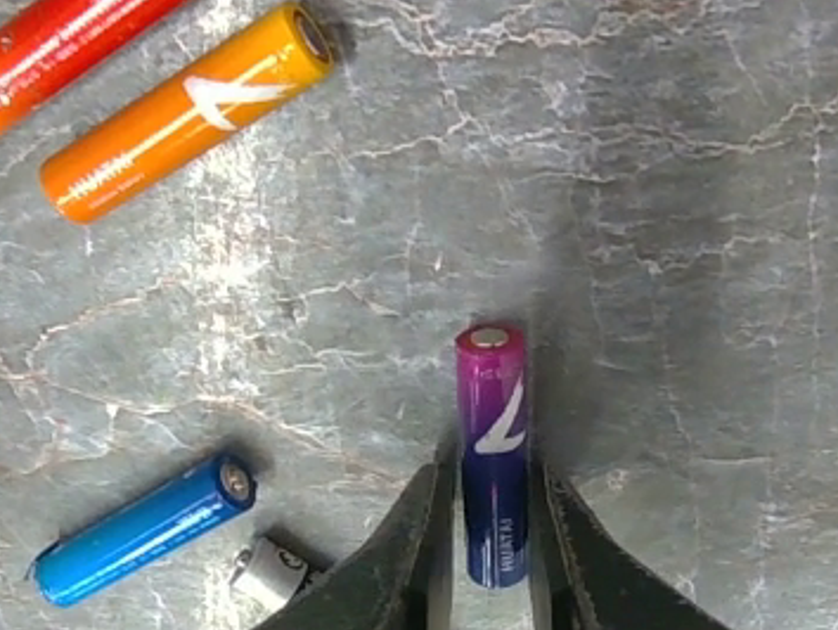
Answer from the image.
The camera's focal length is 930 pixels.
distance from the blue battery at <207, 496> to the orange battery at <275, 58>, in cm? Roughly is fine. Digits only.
7
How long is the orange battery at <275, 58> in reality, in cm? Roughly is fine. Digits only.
4
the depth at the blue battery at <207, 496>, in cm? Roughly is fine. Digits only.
15
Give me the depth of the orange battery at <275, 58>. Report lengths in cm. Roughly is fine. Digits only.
11
